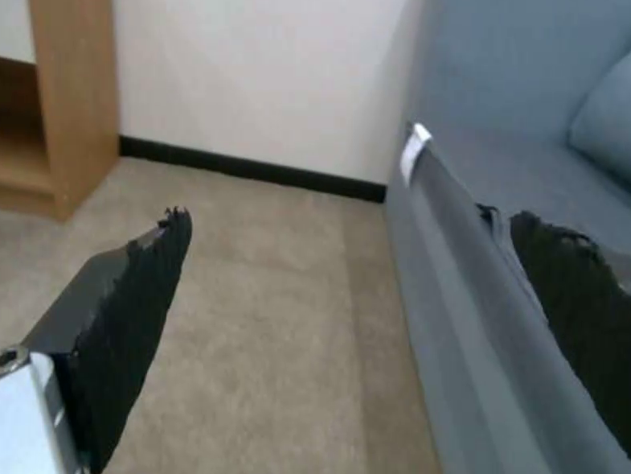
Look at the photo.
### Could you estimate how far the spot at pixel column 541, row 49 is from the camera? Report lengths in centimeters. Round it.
Depth: 92 centimeters.

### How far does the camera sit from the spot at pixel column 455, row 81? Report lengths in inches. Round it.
Estimated at 38 inches.

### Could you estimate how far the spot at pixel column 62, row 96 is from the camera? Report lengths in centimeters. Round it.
Somewhere near 87 centimeters.

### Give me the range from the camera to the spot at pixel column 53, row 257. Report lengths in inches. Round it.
It's roughly 33 inches from the lens.

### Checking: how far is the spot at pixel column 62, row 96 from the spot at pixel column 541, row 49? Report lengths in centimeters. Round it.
111 centimeters

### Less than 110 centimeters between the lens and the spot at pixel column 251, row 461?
Yes.

